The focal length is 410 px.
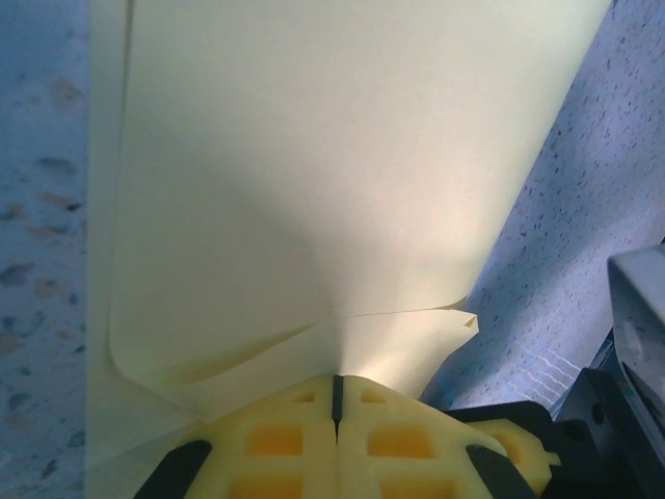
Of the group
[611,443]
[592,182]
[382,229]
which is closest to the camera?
[382,229]

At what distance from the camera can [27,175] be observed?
0.128 ft

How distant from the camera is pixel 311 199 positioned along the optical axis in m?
0.065

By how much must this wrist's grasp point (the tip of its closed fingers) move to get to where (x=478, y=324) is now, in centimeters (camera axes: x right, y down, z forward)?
(5.2, -0.7, 5.3)

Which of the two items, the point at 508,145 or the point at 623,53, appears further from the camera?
the point at 623,53

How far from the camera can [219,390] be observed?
7.0 centimetres

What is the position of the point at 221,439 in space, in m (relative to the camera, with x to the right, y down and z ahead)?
(-0.017, 0.030, 0.063)

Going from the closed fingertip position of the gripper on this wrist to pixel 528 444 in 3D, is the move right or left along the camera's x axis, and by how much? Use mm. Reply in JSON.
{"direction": "right", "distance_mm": 56}

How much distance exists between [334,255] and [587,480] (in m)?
0.100

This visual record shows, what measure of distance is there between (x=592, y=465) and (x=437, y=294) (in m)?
0.067

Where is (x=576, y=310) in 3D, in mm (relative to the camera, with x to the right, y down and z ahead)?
(159, 40, 261)

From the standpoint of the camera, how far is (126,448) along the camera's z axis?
0.204 ft

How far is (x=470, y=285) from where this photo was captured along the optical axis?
0.123 metres

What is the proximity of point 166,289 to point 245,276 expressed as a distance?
0.48 inches

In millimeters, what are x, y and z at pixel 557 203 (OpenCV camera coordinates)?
(82, -17, 146)

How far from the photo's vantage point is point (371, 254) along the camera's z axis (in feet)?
0.268

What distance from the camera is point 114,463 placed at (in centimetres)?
6.2

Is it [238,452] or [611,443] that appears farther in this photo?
[611,443]

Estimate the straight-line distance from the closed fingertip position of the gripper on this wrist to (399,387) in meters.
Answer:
0.034

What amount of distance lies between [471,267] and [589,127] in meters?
0.067

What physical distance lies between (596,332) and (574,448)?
326 millimetres

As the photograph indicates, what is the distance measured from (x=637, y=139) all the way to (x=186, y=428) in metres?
0.214

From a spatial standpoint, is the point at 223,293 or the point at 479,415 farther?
the point at 479,415

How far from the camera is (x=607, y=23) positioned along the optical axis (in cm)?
10.9

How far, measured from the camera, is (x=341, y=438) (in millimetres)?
63

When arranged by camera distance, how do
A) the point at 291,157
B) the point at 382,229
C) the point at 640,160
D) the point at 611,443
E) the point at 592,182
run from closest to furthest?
the point at 291,157, the point at 382,229, the point at 611,443, the point at 592,182, the point at 640,160

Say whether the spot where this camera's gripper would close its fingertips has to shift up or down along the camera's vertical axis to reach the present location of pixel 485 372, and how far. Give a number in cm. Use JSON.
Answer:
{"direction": "down", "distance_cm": 2.1}
